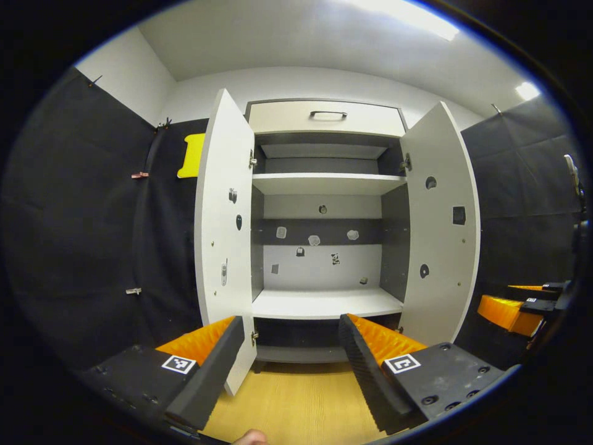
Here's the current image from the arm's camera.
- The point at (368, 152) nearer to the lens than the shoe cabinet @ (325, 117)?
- Nope.
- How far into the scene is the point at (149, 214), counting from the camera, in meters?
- About 0.874 m from the camera.
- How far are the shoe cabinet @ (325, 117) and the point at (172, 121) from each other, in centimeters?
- Estimated: 114.4 cm.
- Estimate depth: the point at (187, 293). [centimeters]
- It's roughly 87.8 cm from the lens.
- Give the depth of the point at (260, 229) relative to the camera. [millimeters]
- 759 mm or so.
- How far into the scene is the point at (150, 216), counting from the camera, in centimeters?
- It's roughly 87.7 cm from the lens.
